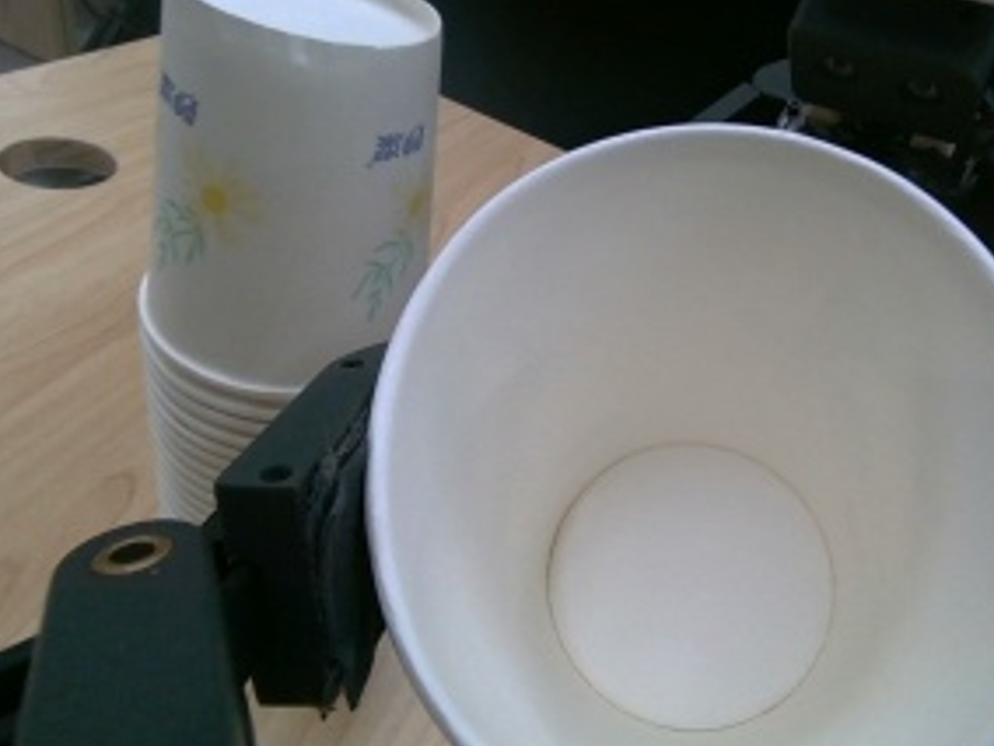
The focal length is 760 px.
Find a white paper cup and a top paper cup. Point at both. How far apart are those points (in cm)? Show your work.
White paper cup: at (726, 523), depth ≈ 12.6 cm
Top paper cup: at (295, 124), depth ≈ 14.6 cm
Difference in the image plane ≈ 10.8 cm
Depth difference = 14.6 − 12.6 = 2.0 cm
Total distance = √(difference in the image plane² + depth difference²) = √(10.8² + 2.0²) = 11.0 cm
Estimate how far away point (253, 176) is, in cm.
15.0
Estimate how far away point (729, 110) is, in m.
0.20
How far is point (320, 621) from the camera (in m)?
0.07
